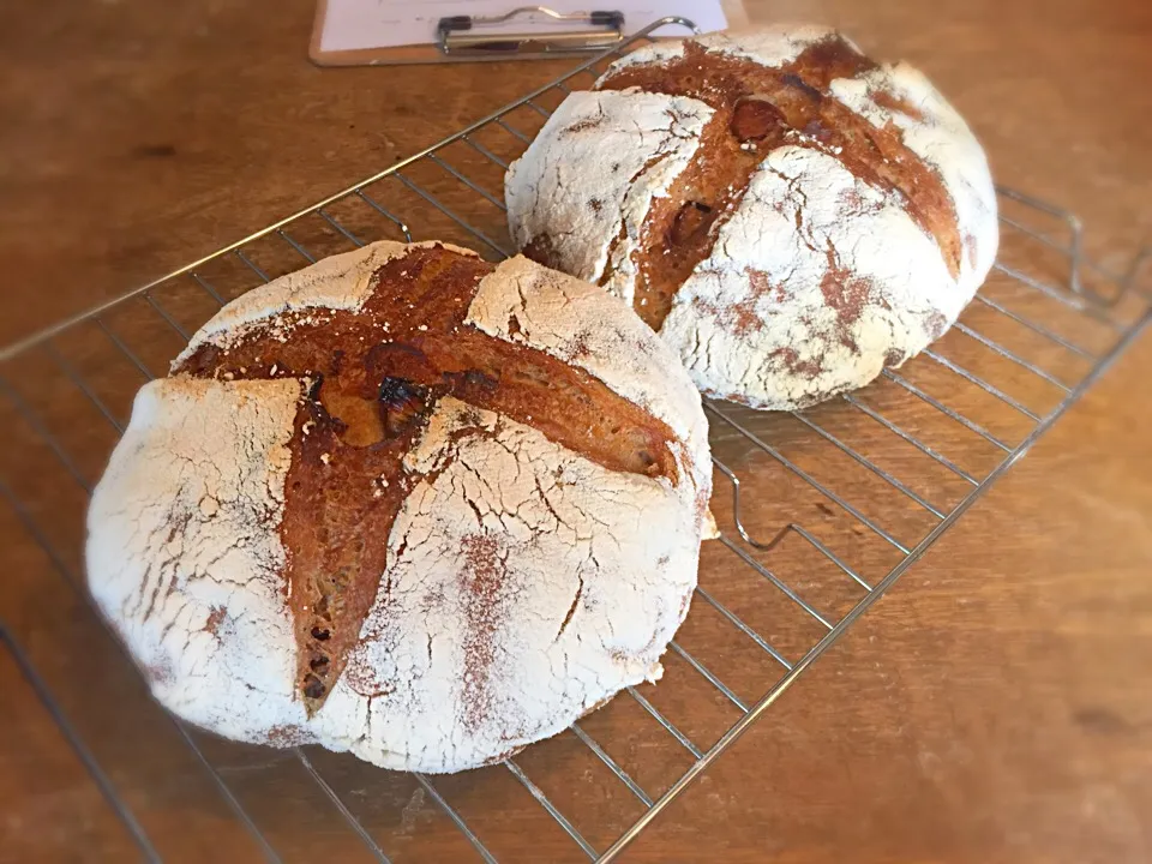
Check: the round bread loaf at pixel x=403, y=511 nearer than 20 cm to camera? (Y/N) N
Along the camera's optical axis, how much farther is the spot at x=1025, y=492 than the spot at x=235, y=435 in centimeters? 11.4 cm
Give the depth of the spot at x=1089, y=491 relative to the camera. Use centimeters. 55.3 cm
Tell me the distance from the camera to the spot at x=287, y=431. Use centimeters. 43.6 cm
